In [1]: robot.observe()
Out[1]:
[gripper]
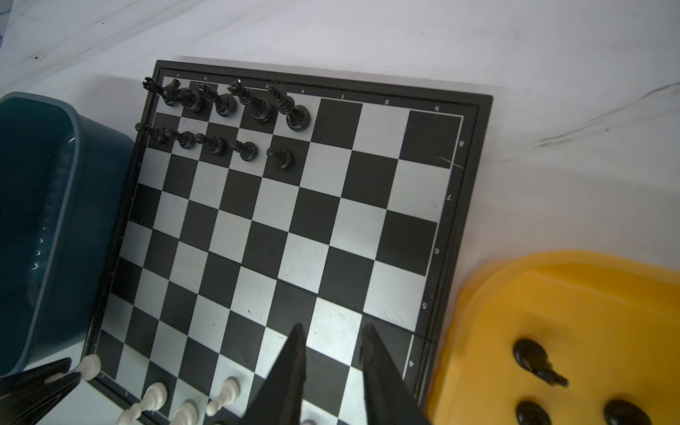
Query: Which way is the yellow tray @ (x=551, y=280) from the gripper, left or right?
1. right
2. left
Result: 1
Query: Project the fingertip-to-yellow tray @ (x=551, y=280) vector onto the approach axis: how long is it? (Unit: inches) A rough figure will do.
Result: 2 inches
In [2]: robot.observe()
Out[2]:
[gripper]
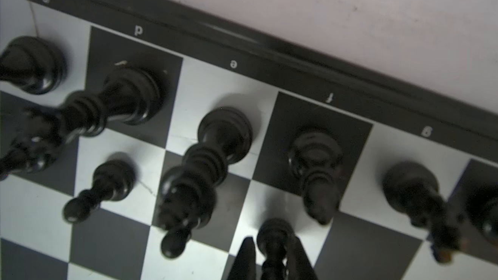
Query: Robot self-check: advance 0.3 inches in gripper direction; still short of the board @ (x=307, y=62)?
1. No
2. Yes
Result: 2
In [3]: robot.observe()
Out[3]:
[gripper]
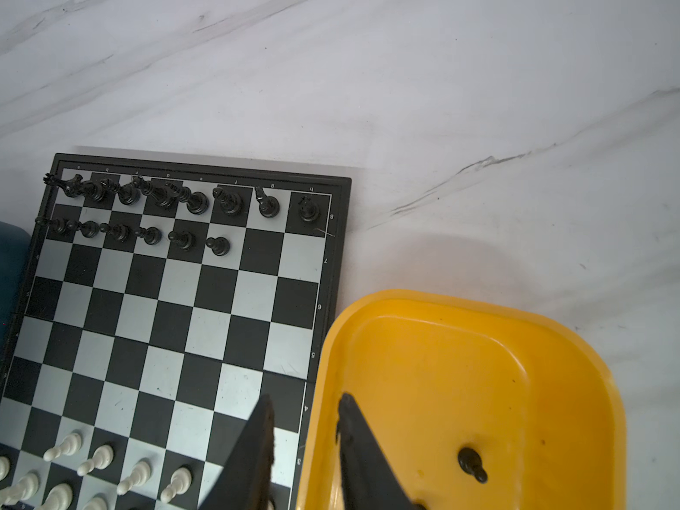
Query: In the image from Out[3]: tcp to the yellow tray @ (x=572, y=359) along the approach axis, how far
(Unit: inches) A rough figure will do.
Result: 2 inches
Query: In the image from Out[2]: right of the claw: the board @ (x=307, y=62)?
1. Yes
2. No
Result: 1
